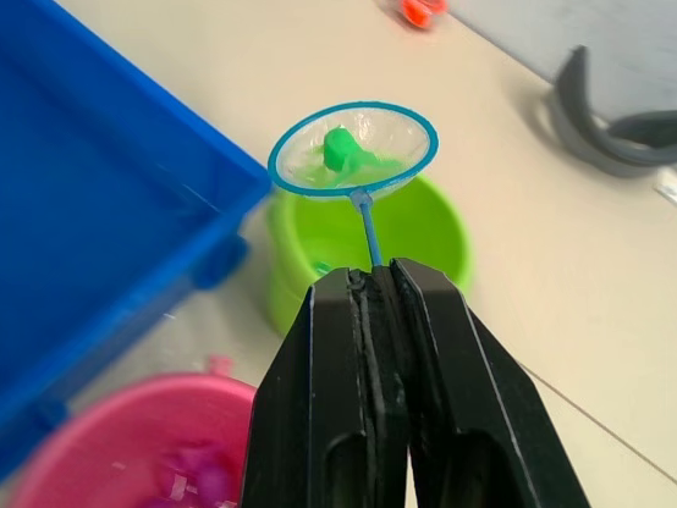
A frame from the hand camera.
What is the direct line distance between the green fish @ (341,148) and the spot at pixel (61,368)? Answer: Approx. 14.1 cm.
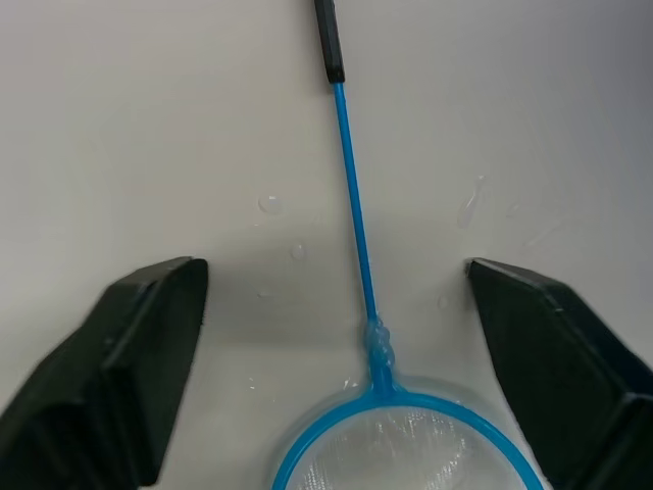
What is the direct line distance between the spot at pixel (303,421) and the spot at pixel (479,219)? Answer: Approx. 7.0 cm.
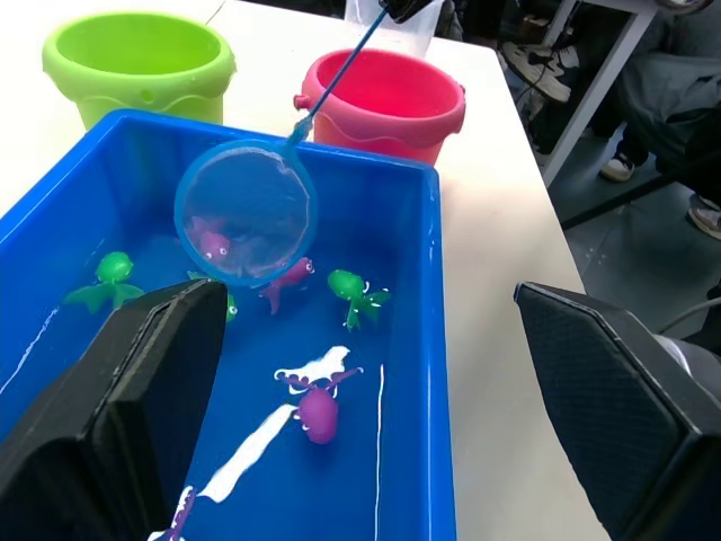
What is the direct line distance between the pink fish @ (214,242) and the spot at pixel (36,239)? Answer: Approx. 7.5 cm.
